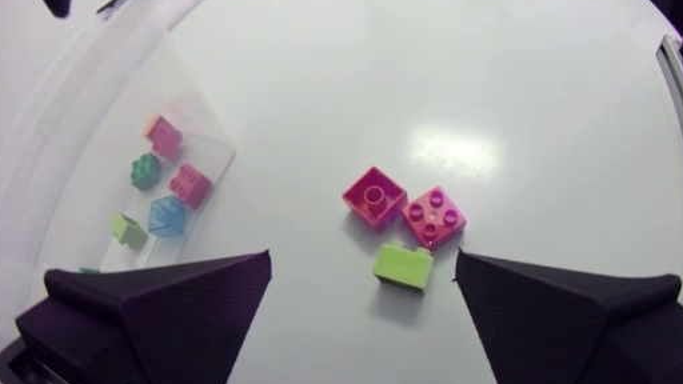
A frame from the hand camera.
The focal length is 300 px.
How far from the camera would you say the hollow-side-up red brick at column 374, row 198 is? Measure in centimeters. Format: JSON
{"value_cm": 20.8}
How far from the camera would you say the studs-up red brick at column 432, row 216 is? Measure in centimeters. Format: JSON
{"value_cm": 18.7}
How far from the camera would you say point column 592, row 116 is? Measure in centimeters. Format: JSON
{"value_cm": 19.9}
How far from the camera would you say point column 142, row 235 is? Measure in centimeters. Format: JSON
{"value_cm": 20.3}
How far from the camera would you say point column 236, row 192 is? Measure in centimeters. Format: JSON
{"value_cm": 26.2}
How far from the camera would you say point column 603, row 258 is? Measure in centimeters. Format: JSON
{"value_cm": 15.3}
